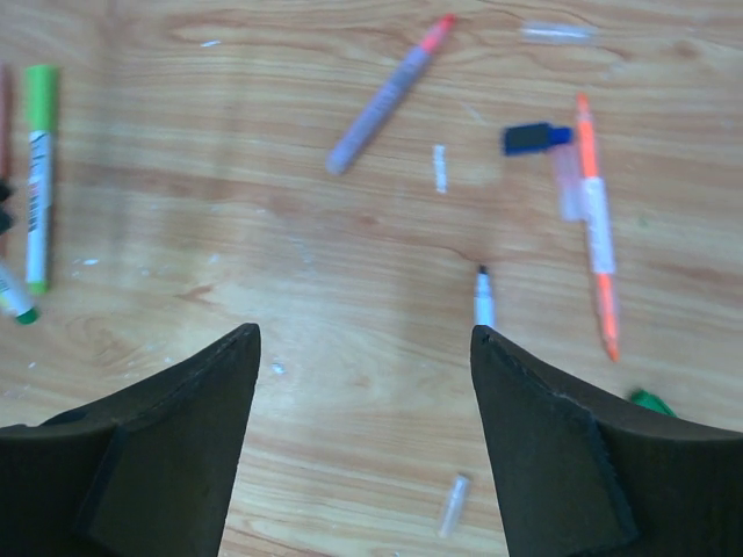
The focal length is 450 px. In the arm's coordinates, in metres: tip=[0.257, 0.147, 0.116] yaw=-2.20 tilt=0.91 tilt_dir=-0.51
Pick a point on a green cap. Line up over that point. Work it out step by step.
Green cap: pixel (42, 78)
Going straight down, the gripper lands at: (383, 316)
Offset right in the picture ≈ -0.209 m
Offset up in the picture ≈ 0.143 m
Picture right, in the arm's axes = (cos(yaw), sin(yaw)) = (cos(-2.20), sin(-2.20)) = (-0.589, -0.808)
Picture up, in the arm's axes = (-sin(yaw), cos(yaw)) = (0.808, -0.589)
Move = offset right * picture right + offset up * picture up = -0.209 * (-0.589, -0.808) + 0.143 * (0.808, -0.589) = (0.239, 0.085) m
New position = tip + move = (0.257, 0.147) + (0.239, 0.085) = (0.496, 0.232) m
Length of the move = sqrt(0.239^2 + 0.085^2) = 0.254 m
Lined up before the move (within 0.02 m)? 0.254 >= 0.02, so no
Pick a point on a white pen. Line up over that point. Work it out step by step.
White pen: pixel (483, 293)
Going straight down, the gripper lands at: (383, 316)
Offset right in the picture ≈ 0.053 m
Offset up in the picture ≈ 0.014 m
Picture right, in the arm's axes = (cos(yaw), sin(yaw)) = (cos(-2.20), sin(-2.20)) = (-0.589, -0.808)
Picture up, in the arm's axes = (-sin(yaw), cos(yaw)) = (0.808, -0.589)
Move = offset right * picture right + offset up * picture up = 0.053 * (-0.589, -0.808) + 0.014 * (0.808, -0.589) = (-0.020, -0.051) m
New position = tip + move = (0.257, 0.147) + (-0.020, -0.051) = (0.237, 0.096) m
Length of the move = sqrt((-0.020)^2 + (-0.051)^2) = 0.055 m
Lined up before the move (within 0.02 m)? 0.055 >= 0.02, so no
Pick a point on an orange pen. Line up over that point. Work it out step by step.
Orange pen: pixel (594, 190)
Going straight down, the gripper lands at: (383, 316)
Offset right in the picture ≈ 0.108 m
Offset up in the picture ≈ 0.066 m
Picture right, in the arm's axes = (cos(yaw), sin(yaw)) = (cos(-2.20), sin(-2.20)) = (-0.589, -0.808)
Picture up, in the arm's axes = (-sin(yaw), cos(yaw)) = (0.808, -0.589)
Move = offset right * picture right + offset up * picture up = 0.108 * (-0.589, -0.808) + 0.066 * (0.808, -0.589) = (-0.010, -0.126) m
New position = tip + move = (0.257, 0.147) + (-0.010, -0.126) = (0.247, 0.021) m
Length of the move = sqrt((-0.010)^2 + (-0.126)^2) = 0.126 m
Lined up before the move (within 0.02 m)? 0.126 >= 0.02, so no
